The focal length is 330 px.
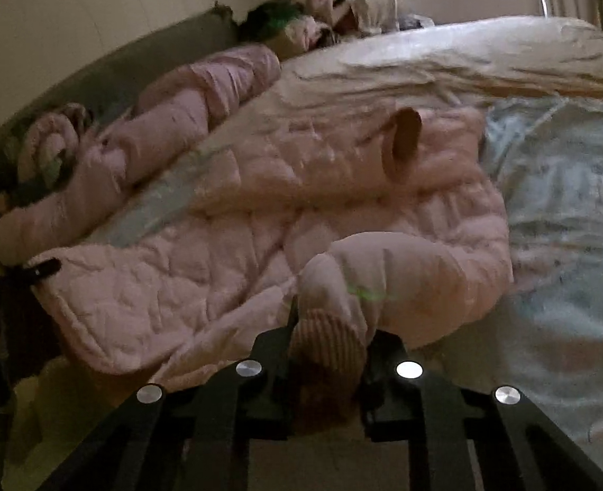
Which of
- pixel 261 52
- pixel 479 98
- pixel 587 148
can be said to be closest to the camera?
pixel 587 148

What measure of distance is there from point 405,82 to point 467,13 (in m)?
2.115

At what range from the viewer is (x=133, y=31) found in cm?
154.7

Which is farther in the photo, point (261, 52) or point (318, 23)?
point (318, 23)

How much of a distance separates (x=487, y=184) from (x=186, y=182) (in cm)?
73.4

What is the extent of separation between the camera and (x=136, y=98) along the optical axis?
3.910ft

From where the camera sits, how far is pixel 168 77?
3.555ft

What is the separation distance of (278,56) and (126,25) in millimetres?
1071

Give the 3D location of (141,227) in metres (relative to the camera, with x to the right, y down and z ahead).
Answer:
(-0.403, -0.040, 0.747)

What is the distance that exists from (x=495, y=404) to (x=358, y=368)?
0.121ft

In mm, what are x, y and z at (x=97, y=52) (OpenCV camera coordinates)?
(-1258, -1114, 1404)

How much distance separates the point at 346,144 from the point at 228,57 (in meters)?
1.064

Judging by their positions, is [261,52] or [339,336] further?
[261,52]

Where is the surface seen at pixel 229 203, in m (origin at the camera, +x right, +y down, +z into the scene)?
(-0.119, -0.068, 0.521)

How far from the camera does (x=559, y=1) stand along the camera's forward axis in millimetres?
1269

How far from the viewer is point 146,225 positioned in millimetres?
737

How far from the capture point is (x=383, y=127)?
388 mm

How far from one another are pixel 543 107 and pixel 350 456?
59.1 centimetres

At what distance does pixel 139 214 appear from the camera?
821mm

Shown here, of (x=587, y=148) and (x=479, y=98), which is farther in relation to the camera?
(x=479, y=98)

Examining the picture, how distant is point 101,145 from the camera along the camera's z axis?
37.60 inches

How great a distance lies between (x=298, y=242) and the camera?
1.288 ft

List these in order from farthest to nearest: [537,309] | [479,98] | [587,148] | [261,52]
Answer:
[261,52] > [479,98] > [587,148] > [537,309]
